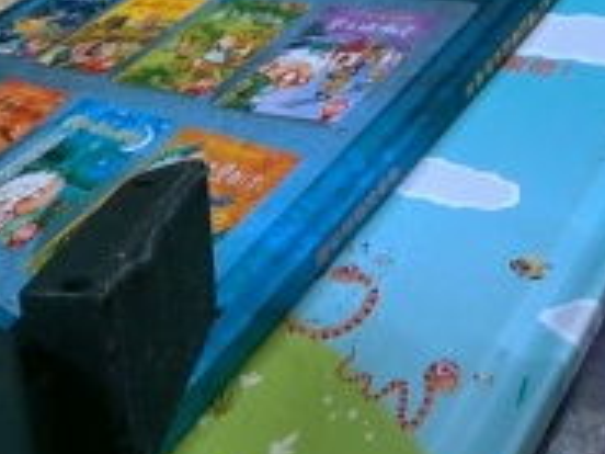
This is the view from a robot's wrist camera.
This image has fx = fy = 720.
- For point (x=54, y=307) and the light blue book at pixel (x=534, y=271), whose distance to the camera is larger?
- the light blue book at pixel (x=534, y=271)
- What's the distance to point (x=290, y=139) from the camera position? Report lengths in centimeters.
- about 17.1 centimeters
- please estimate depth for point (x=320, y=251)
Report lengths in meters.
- about 0.144 meters
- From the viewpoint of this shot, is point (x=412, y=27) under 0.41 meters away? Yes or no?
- yes
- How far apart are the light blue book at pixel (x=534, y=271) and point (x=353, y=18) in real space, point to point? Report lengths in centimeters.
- about 10.9 centimeters
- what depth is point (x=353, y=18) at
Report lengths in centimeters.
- about 20.8 centimeters
